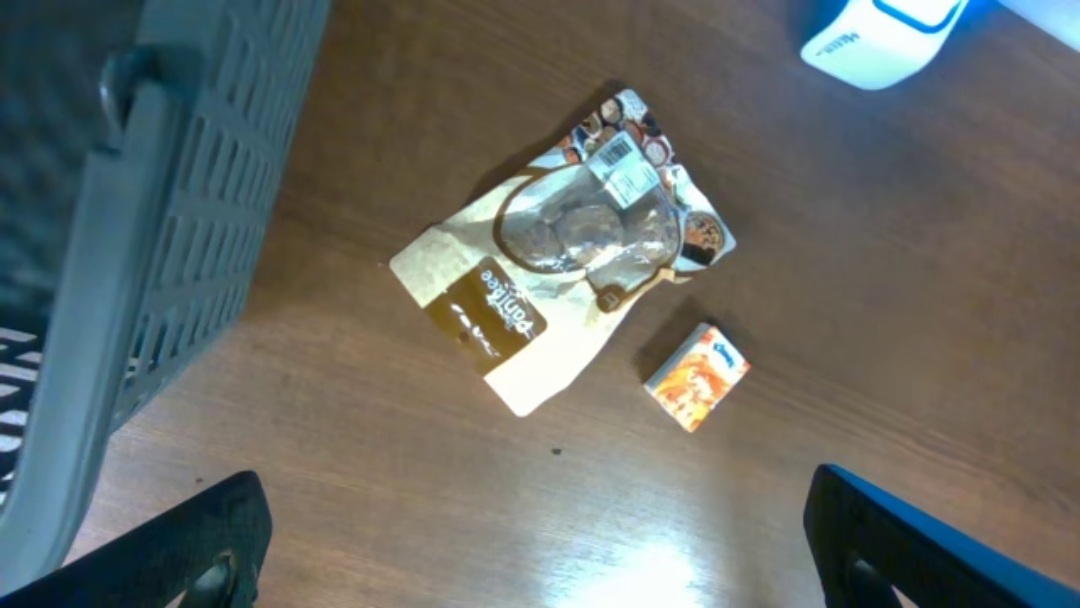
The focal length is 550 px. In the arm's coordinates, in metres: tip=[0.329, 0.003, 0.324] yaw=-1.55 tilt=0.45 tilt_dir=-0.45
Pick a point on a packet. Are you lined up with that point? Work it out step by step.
Packet: pixel (527, 276)
Spot straight below the gripper: (449, 323)
Error right in the picture ~ 0.057 m
Error up in the picture ~ 0.036 m
Picture right, in the arm's axes = (cos(yaw), sin(yaw)) = (cos(-1.55), sin(-1.55)) = (0.021, -1.000)
Picture up, in the arm's axes = (-sin(yaw), cos(yaw)) = (1.000, 0.021)
Move = error right * picture right + error up * picture up = 0.057 * (0.021, -1.000) + 0.036 * (1.000, 0.021) = (0.037, -0.056) m
Target = tip + move = (0.329, 0.003) + (0.037, -0.056) = (0.366, -0.053) m
Distance to move = sqrt(0.037**2 + (-0.056)**2) = 0.067 m
Lined up (within 0.02 m)? 0.067 >= 0.02, so no
